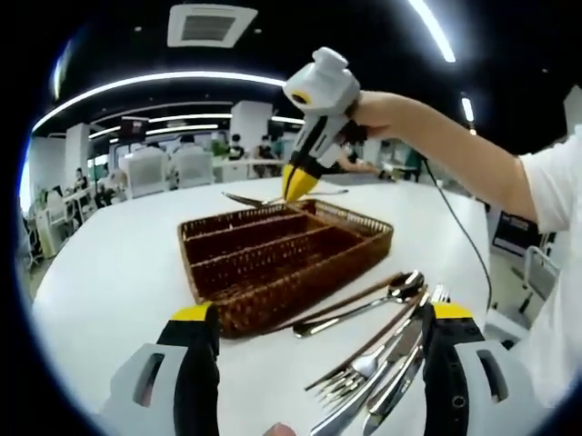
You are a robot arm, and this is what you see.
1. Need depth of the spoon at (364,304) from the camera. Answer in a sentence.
The spoon at (364,304) is at a depth of 22.3 cm.
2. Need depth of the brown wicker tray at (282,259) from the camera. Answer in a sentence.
The brown wicker tray at (282,259) is at a depth of 28.9 cm.
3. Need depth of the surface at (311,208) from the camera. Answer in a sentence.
The surface at (311,208) is at a depth of 51.0 cm.
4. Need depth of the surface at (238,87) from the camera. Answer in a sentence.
The surface at (238,87) is at a depth of 321.3 cm.
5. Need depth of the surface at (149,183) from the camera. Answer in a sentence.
The surface at (149,183) is at a depth of 150.7 cm.
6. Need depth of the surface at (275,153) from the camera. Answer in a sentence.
The surface at (275,153) is at a depth of 342.1 cm.
